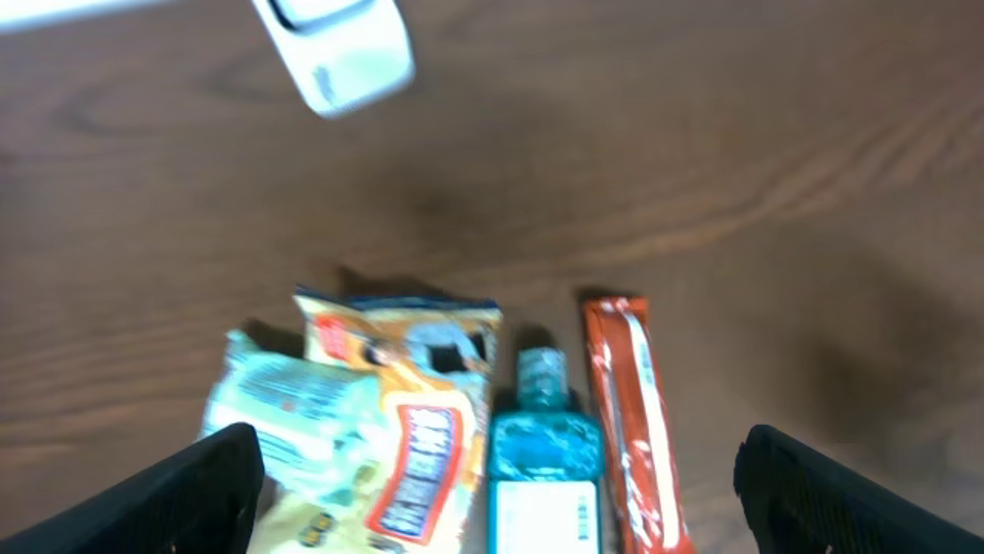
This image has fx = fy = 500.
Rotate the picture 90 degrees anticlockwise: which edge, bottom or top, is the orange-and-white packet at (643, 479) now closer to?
top
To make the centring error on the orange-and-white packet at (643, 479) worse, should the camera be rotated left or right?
left
